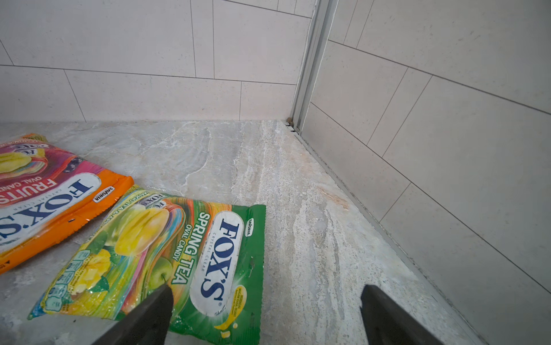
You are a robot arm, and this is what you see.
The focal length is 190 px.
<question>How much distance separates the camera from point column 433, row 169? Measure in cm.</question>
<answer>25.7</answer>
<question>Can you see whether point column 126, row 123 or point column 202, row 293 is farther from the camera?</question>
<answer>point column 126, row 123</answer>
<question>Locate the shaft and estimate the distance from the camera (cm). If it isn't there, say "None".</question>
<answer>None</answer>
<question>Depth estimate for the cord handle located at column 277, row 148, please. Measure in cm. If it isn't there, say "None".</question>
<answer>None</answer>
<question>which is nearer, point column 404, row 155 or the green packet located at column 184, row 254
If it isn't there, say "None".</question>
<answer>green packet located at column 184, row 254</answer>
